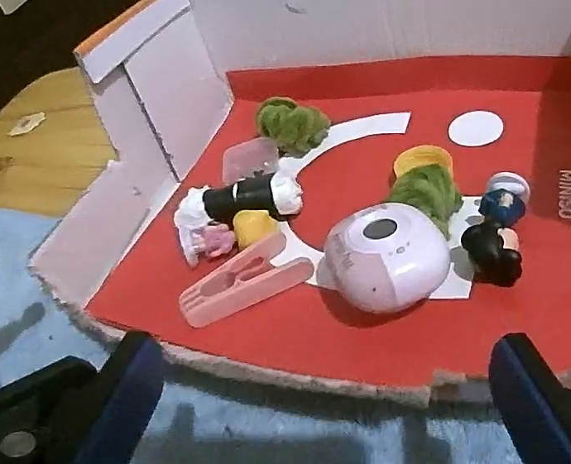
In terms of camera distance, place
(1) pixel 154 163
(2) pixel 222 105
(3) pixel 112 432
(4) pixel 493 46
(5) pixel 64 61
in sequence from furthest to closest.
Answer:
(5) pixel 64 61
(2) pixel 222 105
(1) pixel 154 163
(4) pixel 493 46
(3) pixel 112 432

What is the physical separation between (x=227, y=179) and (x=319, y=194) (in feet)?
0.188

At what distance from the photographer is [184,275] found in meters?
0.264

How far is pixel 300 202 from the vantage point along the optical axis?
0.259 meters

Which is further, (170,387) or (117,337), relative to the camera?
(170,387)

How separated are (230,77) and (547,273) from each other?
0.259 m

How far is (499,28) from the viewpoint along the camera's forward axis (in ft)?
0.853

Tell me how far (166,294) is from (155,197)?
0.087 m

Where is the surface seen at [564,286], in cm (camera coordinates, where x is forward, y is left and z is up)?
(18.5, -11.3, -2.4)

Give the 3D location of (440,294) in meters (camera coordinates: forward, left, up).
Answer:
(0.206, -0.064, -0.026)

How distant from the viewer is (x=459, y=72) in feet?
0.951

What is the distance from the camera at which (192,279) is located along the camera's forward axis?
0.851 feet

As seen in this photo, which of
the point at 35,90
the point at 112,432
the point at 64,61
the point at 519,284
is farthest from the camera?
the point at 64,61

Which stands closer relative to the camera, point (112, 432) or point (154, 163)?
point (112, 432)

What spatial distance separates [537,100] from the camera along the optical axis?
27.2 centimetres

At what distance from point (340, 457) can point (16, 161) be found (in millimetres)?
447

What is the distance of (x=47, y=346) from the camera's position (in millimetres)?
266

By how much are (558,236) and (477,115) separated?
0.107 metres

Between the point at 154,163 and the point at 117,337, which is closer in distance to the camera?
the point at 117,337

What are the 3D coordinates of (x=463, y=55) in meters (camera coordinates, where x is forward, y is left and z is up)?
(0.282, -0.106, 0.107)

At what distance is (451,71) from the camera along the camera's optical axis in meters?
0.292

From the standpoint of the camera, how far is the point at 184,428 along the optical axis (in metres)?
0.206

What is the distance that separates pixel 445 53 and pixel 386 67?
40 millimetres
